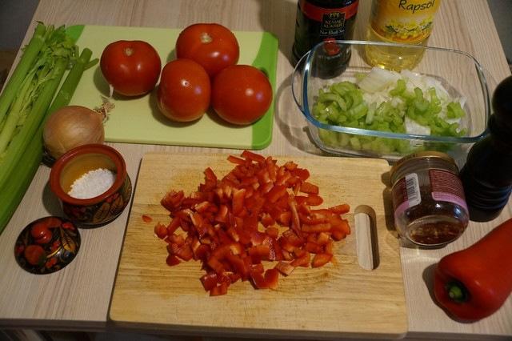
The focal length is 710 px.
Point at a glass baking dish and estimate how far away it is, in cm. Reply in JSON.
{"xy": [385, 138], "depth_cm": 83.4}
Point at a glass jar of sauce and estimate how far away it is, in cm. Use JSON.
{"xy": [428, 199], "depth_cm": 74.7}
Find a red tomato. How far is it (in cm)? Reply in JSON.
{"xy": [208, 46], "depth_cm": 89.3}
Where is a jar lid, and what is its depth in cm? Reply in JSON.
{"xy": [420, 158], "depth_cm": 78.0}
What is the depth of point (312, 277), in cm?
76.0
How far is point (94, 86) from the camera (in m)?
0.939
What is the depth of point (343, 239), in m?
0.788
